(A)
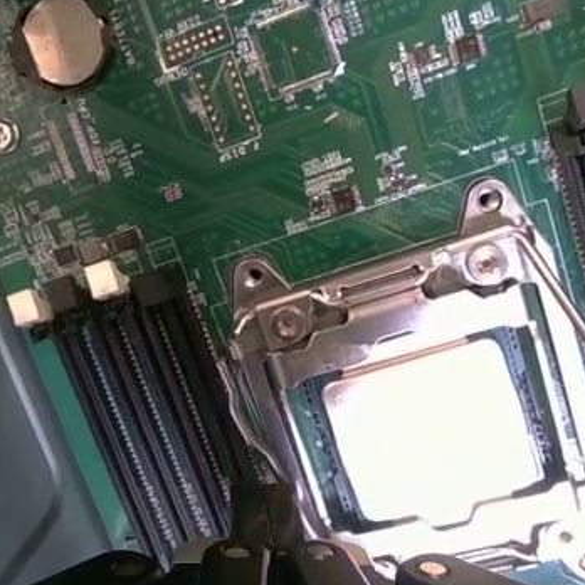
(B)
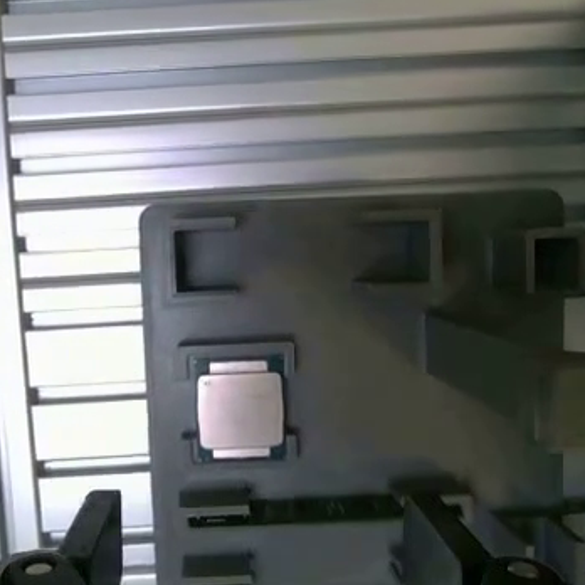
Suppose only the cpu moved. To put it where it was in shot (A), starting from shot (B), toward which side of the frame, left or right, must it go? Right.
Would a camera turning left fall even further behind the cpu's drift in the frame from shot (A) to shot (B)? No.
